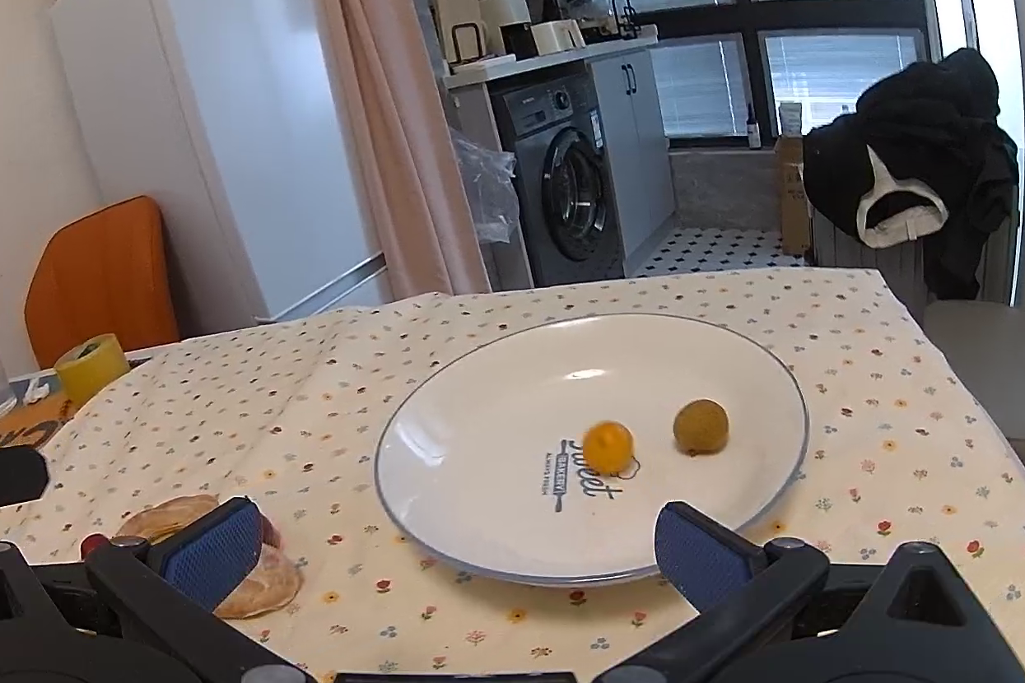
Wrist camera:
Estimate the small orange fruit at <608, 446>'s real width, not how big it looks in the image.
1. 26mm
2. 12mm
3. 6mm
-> 1
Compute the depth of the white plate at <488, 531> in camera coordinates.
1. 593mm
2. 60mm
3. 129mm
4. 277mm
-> 4
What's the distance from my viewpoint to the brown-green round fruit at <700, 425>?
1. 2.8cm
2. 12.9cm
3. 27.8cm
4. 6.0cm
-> 3
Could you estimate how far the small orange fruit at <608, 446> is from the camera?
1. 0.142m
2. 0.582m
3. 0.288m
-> 3
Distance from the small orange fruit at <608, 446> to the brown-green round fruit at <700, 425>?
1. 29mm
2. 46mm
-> 2
